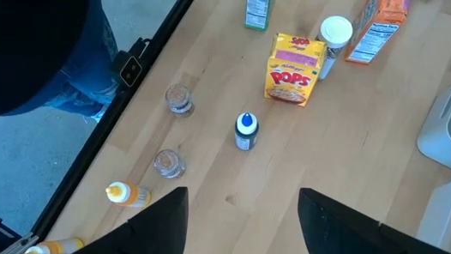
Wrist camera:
**Suppose the image is cut down the middle and the two halves trade places. Would the orange box at (380, 21) then sit in the right-hand half?
Options: no | yes**
no

**To move the orange box at (380, 21) away from the middle of the image, do I slide it right or left?
Options: left | right**
right

